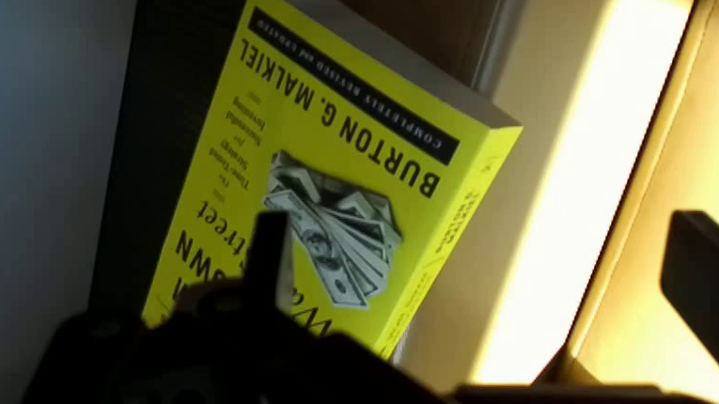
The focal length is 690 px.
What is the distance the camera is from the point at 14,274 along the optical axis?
167.3cm

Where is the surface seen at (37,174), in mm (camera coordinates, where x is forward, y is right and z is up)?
(1598, -750, 65)

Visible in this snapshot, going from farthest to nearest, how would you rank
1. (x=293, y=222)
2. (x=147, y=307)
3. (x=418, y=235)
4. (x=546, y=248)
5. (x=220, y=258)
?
(x=546, y=248), (x=147, y=307), (x=220, y=258), (x=293, y=222), (x=418, y=235)

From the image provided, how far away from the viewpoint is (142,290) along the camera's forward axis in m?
1.71

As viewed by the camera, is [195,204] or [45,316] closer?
[195,204]

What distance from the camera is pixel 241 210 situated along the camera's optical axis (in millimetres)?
330

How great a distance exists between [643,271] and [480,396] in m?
0.44

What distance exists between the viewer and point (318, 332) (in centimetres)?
30.8

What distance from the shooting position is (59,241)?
1.73 metres

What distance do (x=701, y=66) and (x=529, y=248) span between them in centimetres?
17.6

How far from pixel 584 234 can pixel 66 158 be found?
144.4 cm

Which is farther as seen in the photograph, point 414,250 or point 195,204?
point 195,204

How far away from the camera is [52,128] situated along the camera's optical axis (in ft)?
5.17

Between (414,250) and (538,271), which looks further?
(538,271)

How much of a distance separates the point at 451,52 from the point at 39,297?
1.73 metres

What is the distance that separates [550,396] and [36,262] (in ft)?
5.94

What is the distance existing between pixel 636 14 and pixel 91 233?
1.67 metres

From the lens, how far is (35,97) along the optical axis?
150.7 centimetres

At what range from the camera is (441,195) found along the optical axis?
263 millimetres

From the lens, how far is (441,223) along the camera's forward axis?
0.27 meters

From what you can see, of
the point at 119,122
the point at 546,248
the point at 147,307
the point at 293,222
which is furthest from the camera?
the point at 119,122

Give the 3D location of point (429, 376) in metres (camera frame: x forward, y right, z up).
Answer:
(0.373, 0.038, -0.093)

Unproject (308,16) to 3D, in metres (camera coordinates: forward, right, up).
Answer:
(0.291, -0.022, 0.079)
